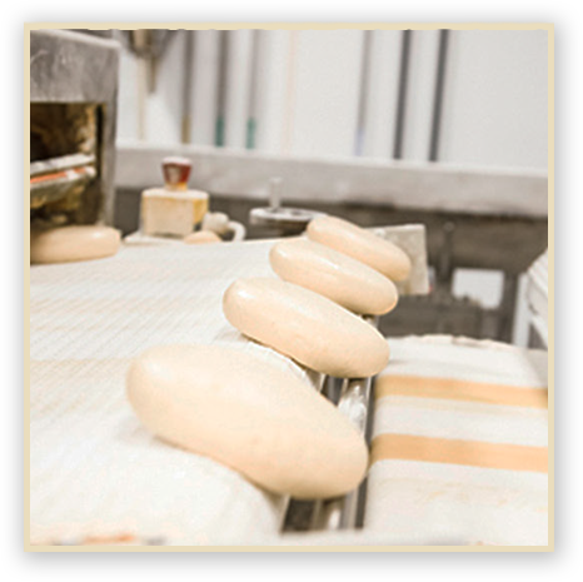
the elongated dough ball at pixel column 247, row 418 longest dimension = 0.25 metres
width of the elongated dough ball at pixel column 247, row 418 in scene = 0.10 metres
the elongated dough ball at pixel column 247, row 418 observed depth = 1.13 metres
